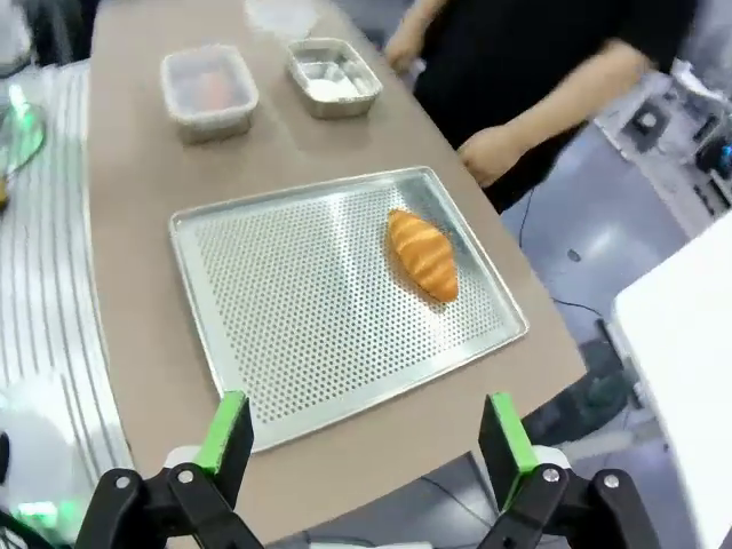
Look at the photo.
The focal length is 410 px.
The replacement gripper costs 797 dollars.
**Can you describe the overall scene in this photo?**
A gripper with black jaws and green pads reaches over a brown tabletop that holds a perforated metal tray with a croissant-like bread on it. Two small containers sit farther back, and a person in dark clothing stands beside the table.

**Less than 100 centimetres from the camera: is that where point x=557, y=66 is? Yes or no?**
yes

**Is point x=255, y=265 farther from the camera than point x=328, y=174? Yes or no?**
no

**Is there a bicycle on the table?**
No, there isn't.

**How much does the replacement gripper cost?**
The replacement gripper costs 797 dollars.

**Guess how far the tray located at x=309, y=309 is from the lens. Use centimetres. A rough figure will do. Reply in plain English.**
Roughly 48 centimetres from the viewpoint.

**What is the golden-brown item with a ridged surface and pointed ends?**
A croissant-like bread

